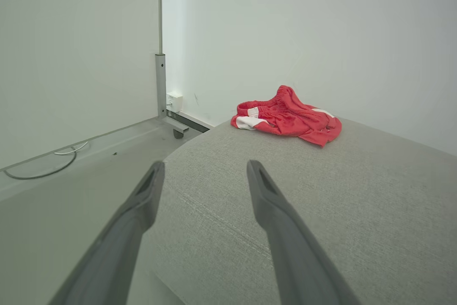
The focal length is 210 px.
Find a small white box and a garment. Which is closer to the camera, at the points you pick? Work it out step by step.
Small white box: pixel (174, 98), depth ≈ 108.1 cm
Garment: pixel (281, 117), depth ≈ 42.4 cm
Comparison: 42.4 < 108.1
Answer: garment
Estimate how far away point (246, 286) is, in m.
0.235
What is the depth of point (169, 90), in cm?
112.9
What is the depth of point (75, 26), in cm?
62.2
